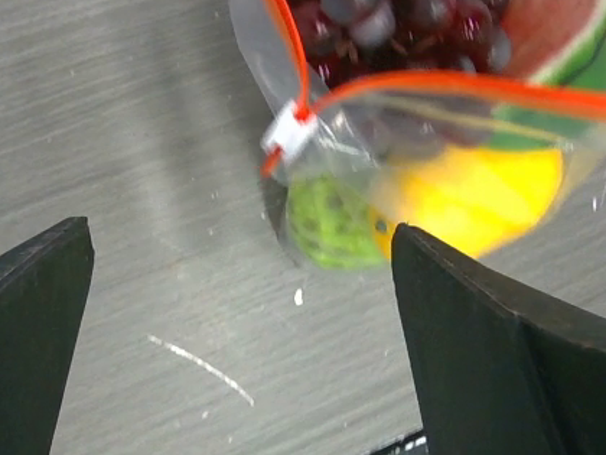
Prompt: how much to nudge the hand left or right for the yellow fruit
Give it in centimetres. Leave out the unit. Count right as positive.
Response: 10.0

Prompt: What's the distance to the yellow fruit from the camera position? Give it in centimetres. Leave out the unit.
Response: 24.6

